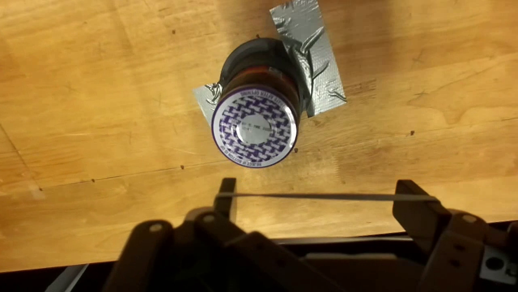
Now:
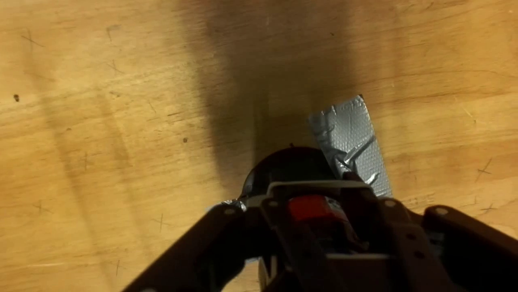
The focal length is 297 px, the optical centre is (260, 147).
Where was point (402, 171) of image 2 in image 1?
[348, 60]
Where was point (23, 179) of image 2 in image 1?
[55, 64]
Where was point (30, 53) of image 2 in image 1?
out of view
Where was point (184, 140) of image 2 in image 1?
[173, 32]
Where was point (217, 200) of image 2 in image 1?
[201, 83]
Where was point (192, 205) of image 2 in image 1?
[182, 87]
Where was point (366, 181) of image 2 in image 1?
[319, 68]
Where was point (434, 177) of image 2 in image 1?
[375, 65]
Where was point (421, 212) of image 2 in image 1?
[365, 96]
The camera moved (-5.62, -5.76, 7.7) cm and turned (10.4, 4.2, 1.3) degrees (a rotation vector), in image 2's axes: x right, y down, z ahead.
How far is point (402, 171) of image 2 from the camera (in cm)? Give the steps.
Same point in image 1: (348, 60)
Lens distortion: small
Without the rotation = (348, 60) rotated by (-10.4, -4.2, -1.3) degrees = (321, 116)
Parallax in x = 321 − 402 = -81 px
Pixels from centre = 321 − 260 = 61 px
Depth = (focal length × move right − pixels from centre × move ahead) ÷ parallax = (297 × (-5.62) − 61 × 7.7) ÷ (-81) = (-1669.14 − 469.7) ÷ (-81) = -2138.84 ÷ (-81) = 26.4 cm
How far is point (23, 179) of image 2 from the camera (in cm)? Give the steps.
Same point in image 1: (55, 64)
Lens distortion: small
Without the rotation = (55, 64) rotated by (-10.4, -4.2, -1.3) degrees = (27, 122)
Parallax in y = 122 − 179 = -57 px
Pixels from centre = 122 − 147 = -25 px
Depth = (focal length × move down − pixels from centre × move ahead) ÷ parallax = (297 × (-5.76) − (-25) × 7.7) ÷ (-57) = (-1710.72 − (-192.5)) ÷ (-57) = -1518.22 ÷ (-57) = 26.6 cm
